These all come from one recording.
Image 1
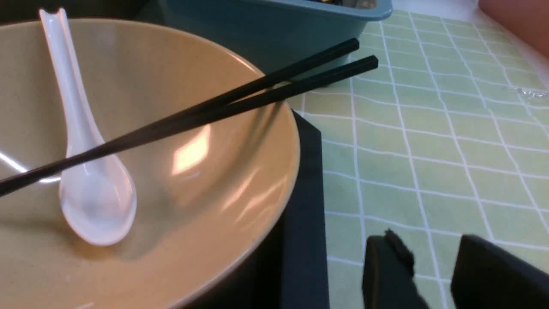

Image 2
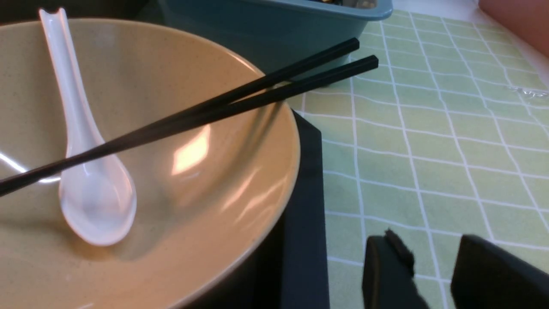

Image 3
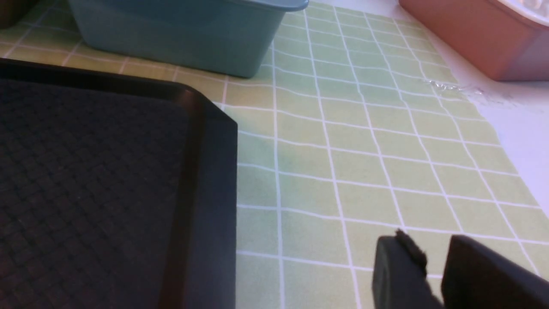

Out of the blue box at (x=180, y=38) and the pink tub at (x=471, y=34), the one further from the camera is the pink tub.
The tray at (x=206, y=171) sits 232 mm from the camera.
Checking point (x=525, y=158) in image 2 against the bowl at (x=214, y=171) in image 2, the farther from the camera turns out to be point (x=525, y=158) in image 2.
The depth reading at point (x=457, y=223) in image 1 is 253 mm.
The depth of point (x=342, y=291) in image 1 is 209 mm.
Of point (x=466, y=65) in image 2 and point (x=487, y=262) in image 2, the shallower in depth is point (x=487, y=262) in image 2.
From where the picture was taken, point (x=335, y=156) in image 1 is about 288 mm away.
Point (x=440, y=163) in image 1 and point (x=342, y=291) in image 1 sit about 140 mm from each other.
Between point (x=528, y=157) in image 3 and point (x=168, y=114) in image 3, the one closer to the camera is point (x=168, y=114) in image 3.
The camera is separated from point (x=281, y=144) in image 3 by 296 mm.
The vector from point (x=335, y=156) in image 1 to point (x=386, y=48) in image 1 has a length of 193 mm.
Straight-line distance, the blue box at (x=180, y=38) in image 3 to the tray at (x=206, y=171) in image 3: 135 mm.
